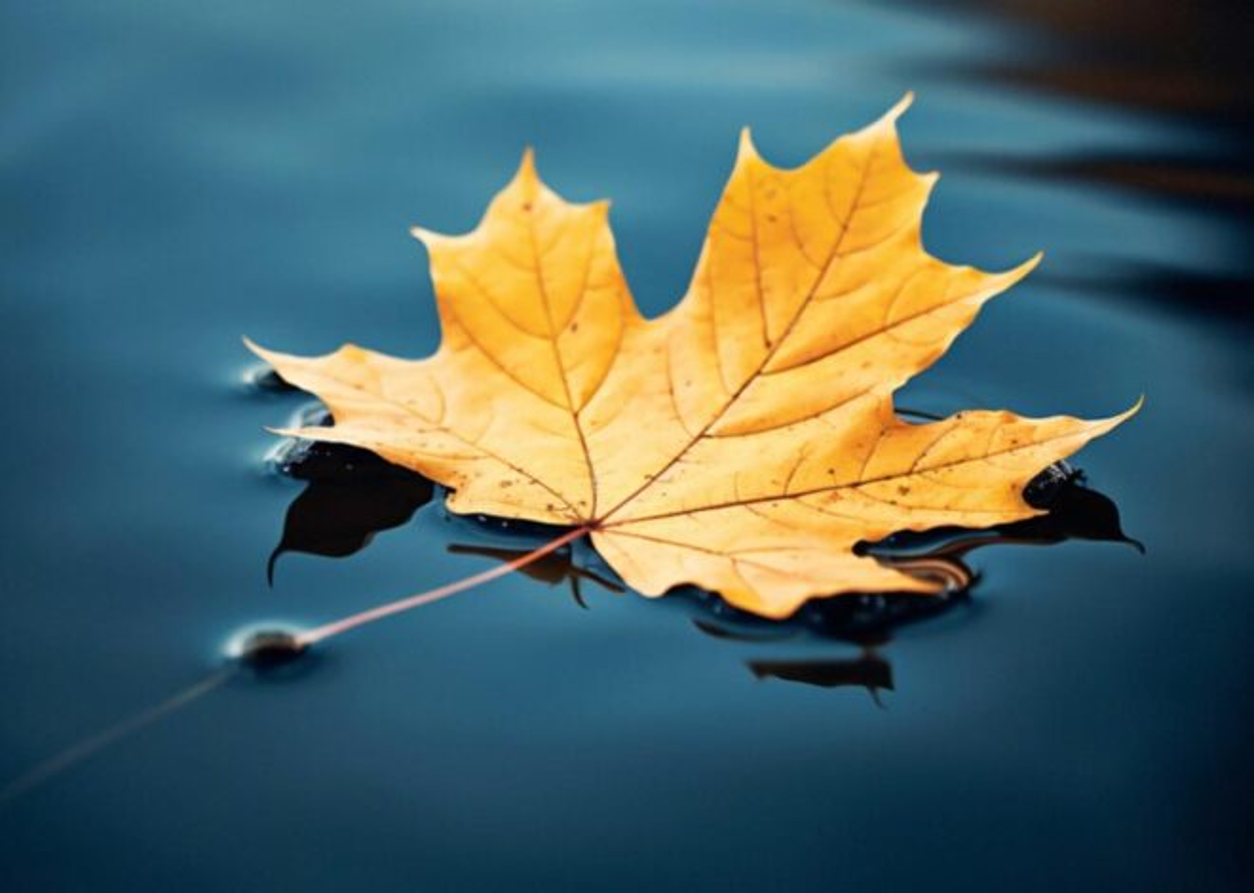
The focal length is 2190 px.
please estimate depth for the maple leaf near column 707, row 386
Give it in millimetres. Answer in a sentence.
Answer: I'd estimate 320 mm.
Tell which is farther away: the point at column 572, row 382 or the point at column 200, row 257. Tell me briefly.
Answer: Looks like the point at column 200, row 257.
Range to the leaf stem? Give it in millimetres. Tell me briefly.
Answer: Around 311 mm.
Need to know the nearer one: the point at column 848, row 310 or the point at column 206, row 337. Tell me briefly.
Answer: The point at column 848, row 310, it seems.
